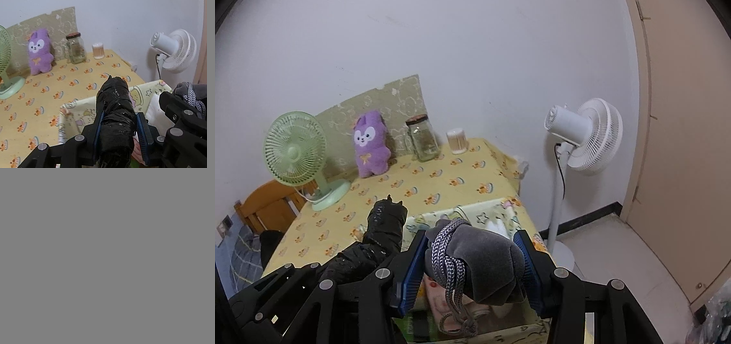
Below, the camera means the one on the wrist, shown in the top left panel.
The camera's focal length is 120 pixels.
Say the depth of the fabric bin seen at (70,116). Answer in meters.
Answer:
Along the camera's viewing axis, the fabric bin seen at (70,116) is 0.204 m out.
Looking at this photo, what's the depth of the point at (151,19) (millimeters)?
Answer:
Seen from the camera, the point at (151,19) lies at a depth of 685 mm.
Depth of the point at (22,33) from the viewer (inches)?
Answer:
Relative to the camera, the point at (22,33) sits at a depth of 20.9 in.
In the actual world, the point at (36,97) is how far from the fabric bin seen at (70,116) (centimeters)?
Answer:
distance from the point at (36,97) to the fabric bin seen at (70,116) is roughly 27.6 cm
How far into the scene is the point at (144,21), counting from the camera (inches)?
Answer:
The point at (144,21) lies at roughly 26.9 in from the camera.
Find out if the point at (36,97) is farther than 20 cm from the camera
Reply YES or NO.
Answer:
YES
